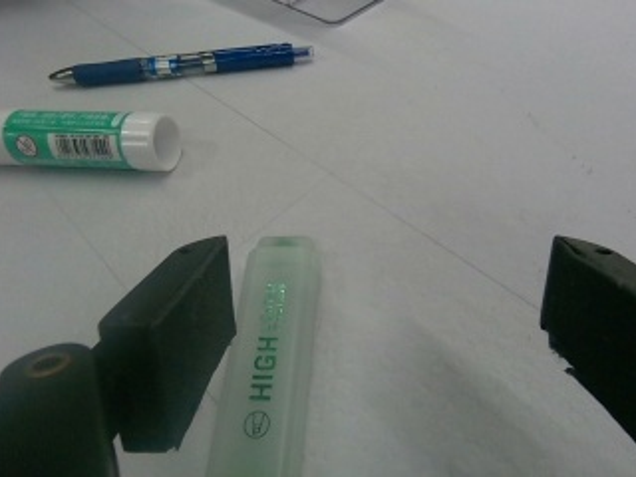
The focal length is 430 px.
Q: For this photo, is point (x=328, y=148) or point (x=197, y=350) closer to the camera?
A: point (x=197, y=350)
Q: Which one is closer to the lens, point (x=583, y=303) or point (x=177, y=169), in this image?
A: point (x=583, y=303)
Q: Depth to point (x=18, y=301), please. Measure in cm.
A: 16.7
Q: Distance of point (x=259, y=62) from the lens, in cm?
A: 24.0
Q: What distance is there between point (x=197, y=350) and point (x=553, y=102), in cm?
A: 19.7
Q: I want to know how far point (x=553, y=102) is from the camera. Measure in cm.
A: 19.8
